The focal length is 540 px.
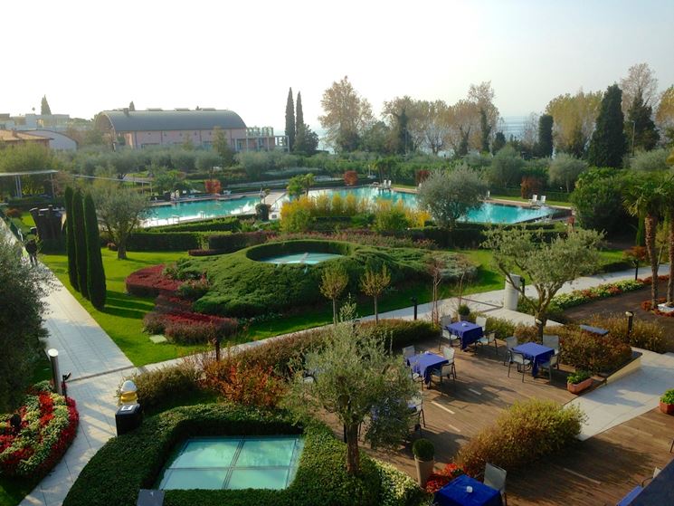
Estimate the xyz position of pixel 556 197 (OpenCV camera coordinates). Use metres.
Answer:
(17.21, -4.32, 42.66)

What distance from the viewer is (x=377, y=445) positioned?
8039 millimetres

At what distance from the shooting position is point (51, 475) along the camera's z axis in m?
9.33

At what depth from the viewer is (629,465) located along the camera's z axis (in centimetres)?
901

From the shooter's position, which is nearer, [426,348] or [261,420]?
[261,420]

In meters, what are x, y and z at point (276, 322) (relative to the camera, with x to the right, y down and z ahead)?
(-1.89, 2.17, 16.97)

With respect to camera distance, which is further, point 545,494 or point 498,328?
point 498,328

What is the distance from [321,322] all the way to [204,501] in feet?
30.6

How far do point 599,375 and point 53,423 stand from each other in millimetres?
11596

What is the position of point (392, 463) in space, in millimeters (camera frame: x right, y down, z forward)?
(936, 3560, 9242)

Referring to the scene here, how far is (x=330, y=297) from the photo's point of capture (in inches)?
650

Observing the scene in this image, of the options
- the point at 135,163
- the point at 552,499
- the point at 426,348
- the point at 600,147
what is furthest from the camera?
the point at 135,163

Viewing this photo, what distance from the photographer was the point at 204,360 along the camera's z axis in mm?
12469

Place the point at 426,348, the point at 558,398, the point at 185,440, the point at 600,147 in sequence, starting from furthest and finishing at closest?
the point at 600,147 → the point at 426,348 → the point at 558,398 → the point at 185,440

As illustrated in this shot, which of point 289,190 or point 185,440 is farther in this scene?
point 289,190

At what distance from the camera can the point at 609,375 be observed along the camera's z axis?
12.4 metres

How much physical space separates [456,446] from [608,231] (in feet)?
69.3

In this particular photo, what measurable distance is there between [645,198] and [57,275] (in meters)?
23.0

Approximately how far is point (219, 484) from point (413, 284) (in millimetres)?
12911

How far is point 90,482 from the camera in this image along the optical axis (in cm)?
807

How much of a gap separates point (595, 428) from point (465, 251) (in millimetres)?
16767

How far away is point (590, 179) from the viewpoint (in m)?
30.8

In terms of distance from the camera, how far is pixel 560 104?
201ft
